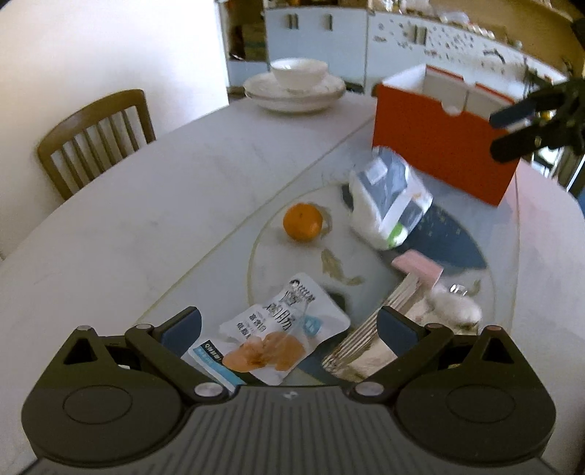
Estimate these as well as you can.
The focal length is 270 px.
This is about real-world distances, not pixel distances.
**Question:** What is the direct line distance between point x=179, y=235 and point x=261, y=239?
**Answer:** 94mm

**Question:** How far back from the lens is point x=261, y=239?
**Answer:** 276mm

**Question:** Is it more than 810mm from the camera to point x=404, y=22?
**Answer:** Yes

**Question:** Let me know the depth of point x=257, y=145.
**Answer:** 402mm

**Question:** Is point x=212, y=19 nearer to the point the photo was taken from than point x=179, y=235?
**Answer:** No

**Question:** what depth is point x=488, y=255 at
**Answer:** 247mm

